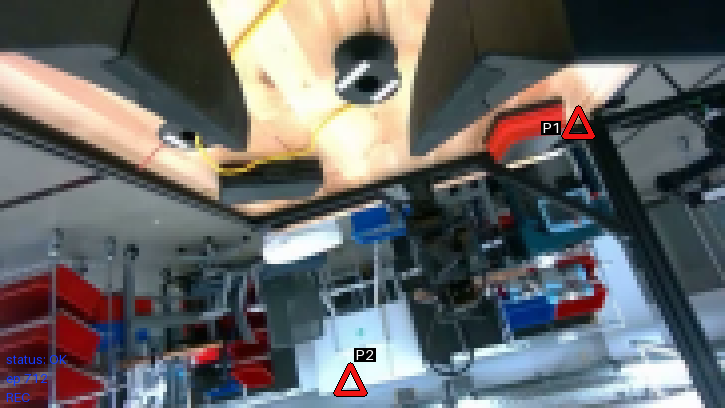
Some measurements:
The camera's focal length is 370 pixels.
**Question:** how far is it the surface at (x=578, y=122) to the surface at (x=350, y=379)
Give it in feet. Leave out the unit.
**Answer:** 15

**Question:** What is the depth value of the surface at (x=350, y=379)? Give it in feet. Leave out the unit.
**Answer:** 15

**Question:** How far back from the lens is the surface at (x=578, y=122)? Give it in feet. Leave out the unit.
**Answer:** 2

